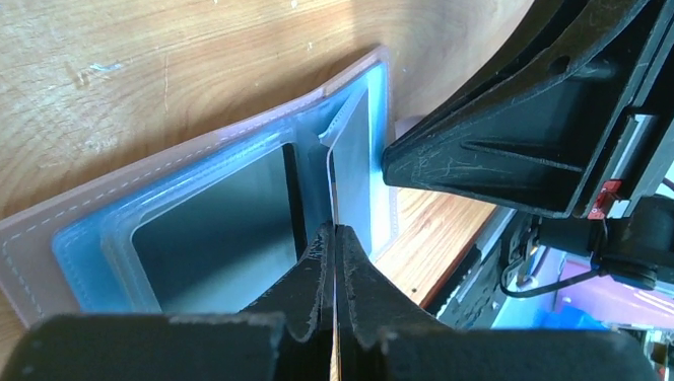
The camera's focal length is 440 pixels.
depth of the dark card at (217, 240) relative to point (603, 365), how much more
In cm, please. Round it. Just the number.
9
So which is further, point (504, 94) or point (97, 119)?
point (504, 94)
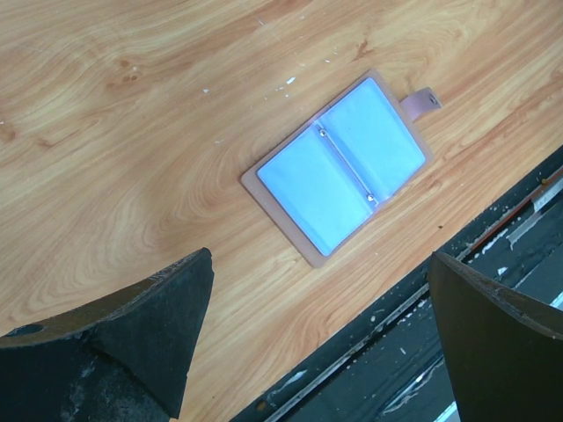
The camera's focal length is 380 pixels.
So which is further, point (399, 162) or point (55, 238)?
point (399, 162)
